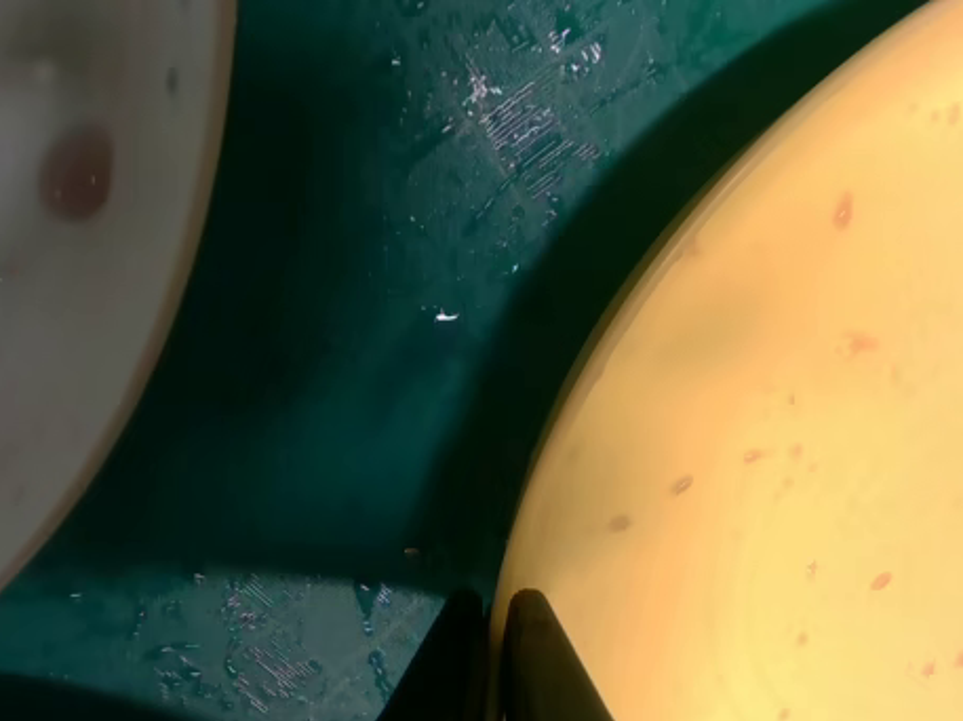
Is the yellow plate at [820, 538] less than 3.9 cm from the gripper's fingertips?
no
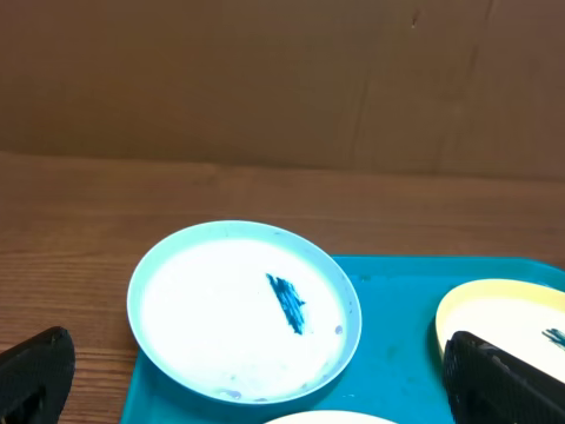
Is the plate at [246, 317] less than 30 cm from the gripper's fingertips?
yes
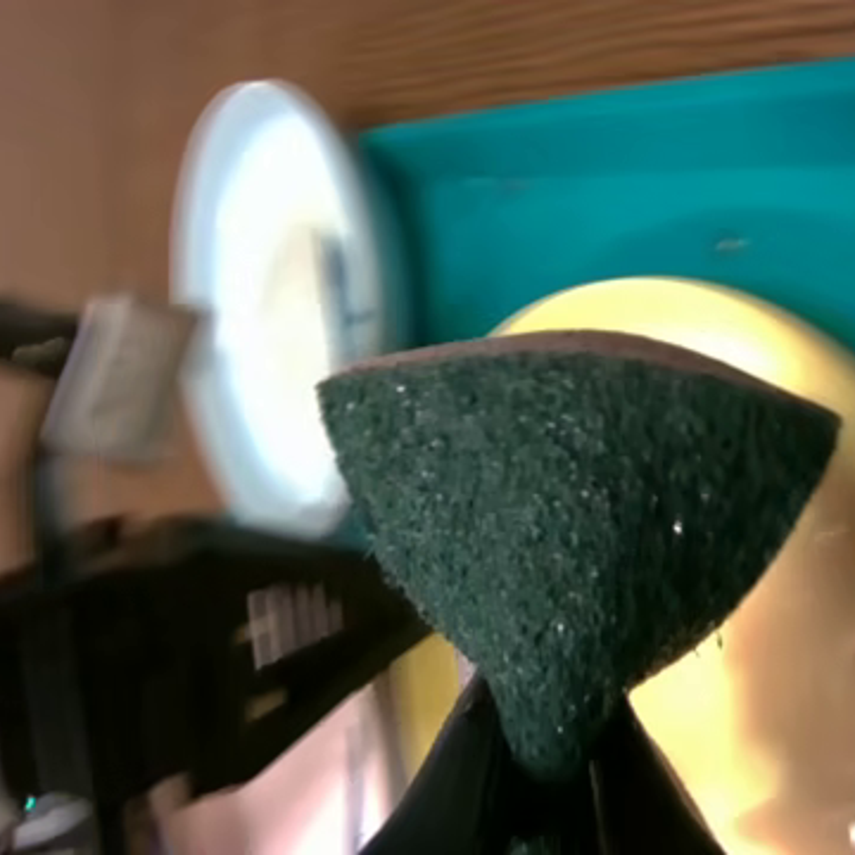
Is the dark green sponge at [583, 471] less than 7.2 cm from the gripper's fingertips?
yes
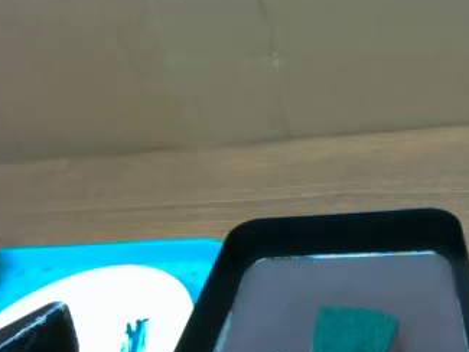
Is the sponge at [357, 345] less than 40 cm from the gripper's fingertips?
yes
